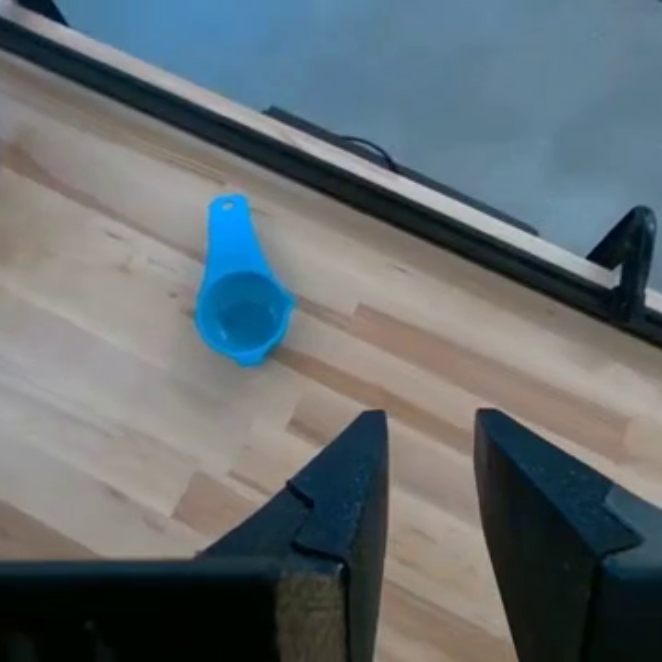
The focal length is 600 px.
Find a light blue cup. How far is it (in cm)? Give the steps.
Pixel: (244, 299)
Edges: (206, 276), (282, 286)
Apparent span = sqrt((282 - 206)^2 + (286 - 276)^2) = 77 px
Real span ≈ 5.7 cm
Distance from the camera = focal length * real span / apparent span = 600 * 5.7 / 77 = 44.4 cm
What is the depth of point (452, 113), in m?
1.50
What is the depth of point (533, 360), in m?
0.46
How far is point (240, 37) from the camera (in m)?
1.55
